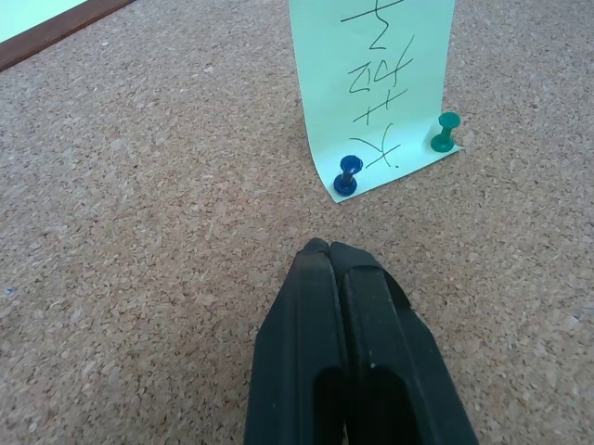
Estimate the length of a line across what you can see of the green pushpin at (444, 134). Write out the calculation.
True size ≈ 1.4 cm
Edge pixels: (439, 152), (452, 112)
Size in the image = √((452 - 439)² + (152 - 112)²) = 42 px
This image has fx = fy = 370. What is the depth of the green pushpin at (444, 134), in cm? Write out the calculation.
Depth = focal length · true size / size in the image = 370 · 1.4 / 42 = 12.3 cm
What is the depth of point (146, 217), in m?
0.117
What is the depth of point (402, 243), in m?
0.110
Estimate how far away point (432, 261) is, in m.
0.106
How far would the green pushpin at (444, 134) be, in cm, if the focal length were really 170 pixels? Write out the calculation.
Depth = focal length · true size / size in the image = 170 · 1.4 / 42 = 5.7 cm
